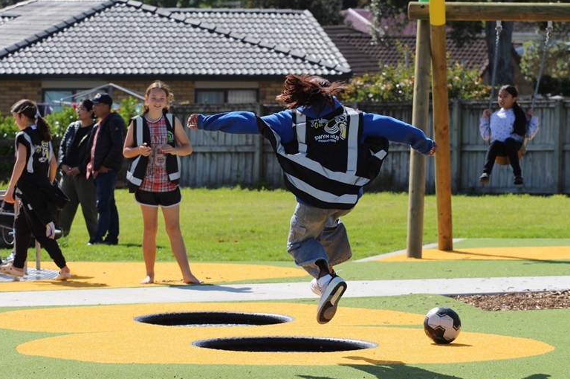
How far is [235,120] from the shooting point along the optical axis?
24.9 feet

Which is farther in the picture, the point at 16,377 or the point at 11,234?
the point at 11,234

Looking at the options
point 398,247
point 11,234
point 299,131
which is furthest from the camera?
point 398,247

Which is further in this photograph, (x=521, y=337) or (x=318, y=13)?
(x=318, y=13)

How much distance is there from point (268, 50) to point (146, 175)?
76.7ft

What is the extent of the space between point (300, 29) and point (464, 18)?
23305 mm

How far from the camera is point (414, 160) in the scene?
45.7 feet

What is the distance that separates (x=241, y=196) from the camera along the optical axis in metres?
23.9

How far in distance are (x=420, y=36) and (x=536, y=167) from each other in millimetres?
11039

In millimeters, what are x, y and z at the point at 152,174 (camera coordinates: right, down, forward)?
(-1293, -149, 10998)

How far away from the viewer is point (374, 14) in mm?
42718

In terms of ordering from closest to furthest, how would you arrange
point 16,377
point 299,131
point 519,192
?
1. point 16,377
2. point 299,131
3. point 519,192

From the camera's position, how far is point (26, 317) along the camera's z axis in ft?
29.2

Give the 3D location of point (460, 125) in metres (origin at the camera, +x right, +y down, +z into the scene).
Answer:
(3.79, -1.37, 24.34)

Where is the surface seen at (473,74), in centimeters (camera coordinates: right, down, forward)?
(453, -276, 2715)

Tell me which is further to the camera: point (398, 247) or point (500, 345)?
point (398, 247)

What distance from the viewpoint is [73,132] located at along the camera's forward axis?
15265 mm

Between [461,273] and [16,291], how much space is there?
470 centimetres

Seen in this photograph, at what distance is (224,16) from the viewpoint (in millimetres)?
38367

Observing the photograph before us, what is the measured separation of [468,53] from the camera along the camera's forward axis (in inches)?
2163

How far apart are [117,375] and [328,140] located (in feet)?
7.16

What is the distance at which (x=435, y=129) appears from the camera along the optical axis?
14160 mm

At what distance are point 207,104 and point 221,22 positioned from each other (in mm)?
13280
